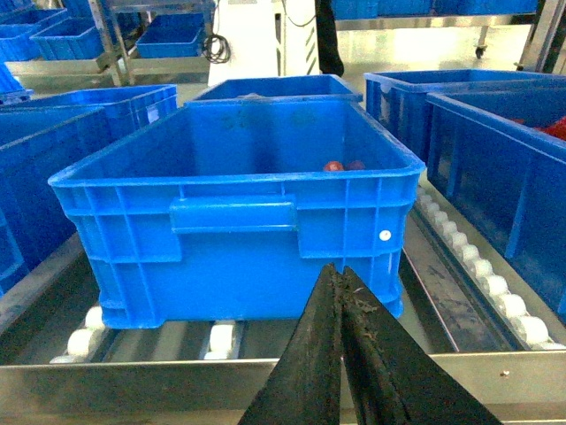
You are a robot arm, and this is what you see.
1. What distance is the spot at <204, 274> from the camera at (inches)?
13.3 in.
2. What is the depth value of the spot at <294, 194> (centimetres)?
29.5 cm.
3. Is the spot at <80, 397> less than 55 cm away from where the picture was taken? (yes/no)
Yes.
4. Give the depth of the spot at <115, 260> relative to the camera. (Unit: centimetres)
32.7 cm.
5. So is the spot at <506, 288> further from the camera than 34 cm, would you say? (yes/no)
Yes.
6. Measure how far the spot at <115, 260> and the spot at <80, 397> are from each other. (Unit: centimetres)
13.0 cm.
